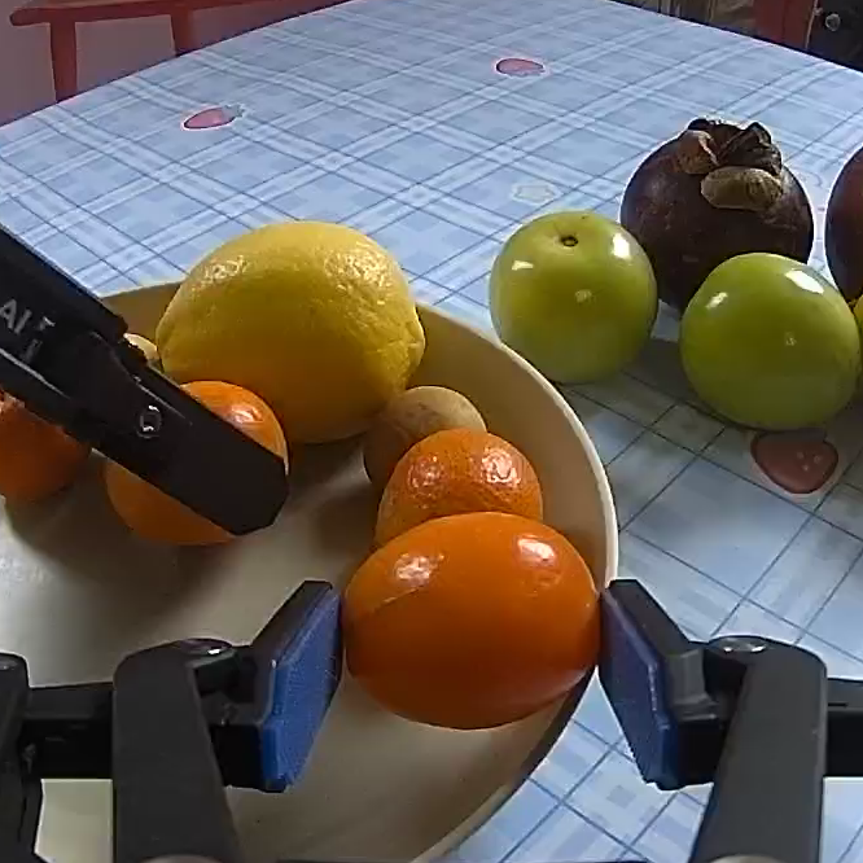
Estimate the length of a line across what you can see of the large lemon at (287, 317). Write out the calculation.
Real span ≈ 5.8 cm
Edges: (193, 268), (408, 379)
Span in the image = √((408 - 193)² + (379 - 268)²) = 242 px
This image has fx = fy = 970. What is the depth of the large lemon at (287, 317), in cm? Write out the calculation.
Distance from the camera = focal length · real span / span in the image = 970 · 5.8 / 242 = 23.2 cm
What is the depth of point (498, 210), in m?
0.359
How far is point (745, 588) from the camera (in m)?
0.211
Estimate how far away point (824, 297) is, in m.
0.234
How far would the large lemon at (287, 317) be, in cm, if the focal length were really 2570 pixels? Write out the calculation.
Distance from the camera = focal length · real span / span in the image = 2570 · 5.8 / 242 = 61.6 cm
